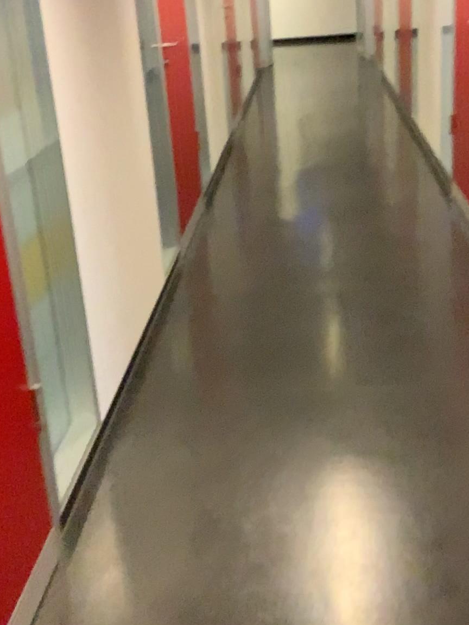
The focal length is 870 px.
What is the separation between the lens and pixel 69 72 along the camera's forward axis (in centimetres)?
254

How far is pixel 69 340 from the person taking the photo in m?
2.59

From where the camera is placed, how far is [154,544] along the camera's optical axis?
2309 millimetres

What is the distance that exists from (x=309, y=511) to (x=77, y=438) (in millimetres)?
757

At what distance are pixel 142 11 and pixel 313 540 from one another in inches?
99.8

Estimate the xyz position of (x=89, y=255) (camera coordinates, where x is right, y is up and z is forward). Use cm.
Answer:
(-44, 17, 267)

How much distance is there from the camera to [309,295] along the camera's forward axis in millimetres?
3811

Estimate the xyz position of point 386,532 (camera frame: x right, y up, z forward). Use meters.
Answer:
(0.39, -0.56, 2.27)

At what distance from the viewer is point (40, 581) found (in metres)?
2.18

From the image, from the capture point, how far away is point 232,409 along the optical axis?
9.61 feet

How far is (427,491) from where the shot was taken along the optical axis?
242cm

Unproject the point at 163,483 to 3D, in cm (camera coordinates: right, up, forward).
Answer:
(-21, -49, 256)

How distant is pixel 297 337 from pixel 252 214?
5.44ft

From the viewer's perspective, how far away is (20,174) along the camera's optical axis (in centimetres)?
216

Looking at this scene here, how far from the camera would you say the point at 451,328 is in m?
3.38
